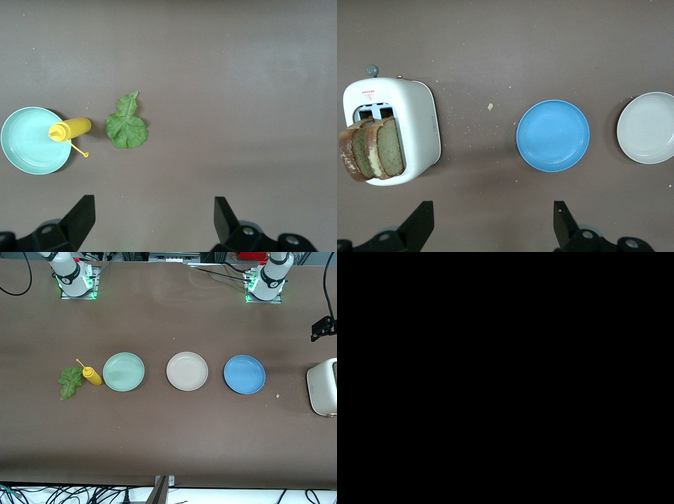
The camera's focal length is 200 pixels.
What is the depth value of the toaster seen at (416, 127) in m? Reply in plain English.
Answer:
Depth: 0.427 m.
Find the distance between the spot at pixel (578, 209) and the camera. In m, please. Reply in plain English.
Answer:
I'd estimate 0.605 m.
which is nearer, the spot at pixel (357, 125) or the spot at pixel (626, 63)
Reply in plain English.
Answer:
the spot at pixel (357, 125)
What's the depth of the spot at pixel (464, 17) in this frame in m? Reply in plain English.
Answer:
0.527 m, roughly.
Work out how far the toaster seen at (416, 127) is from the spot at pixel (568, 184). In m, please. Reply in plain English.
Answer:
Around 0.438 m, point to point.
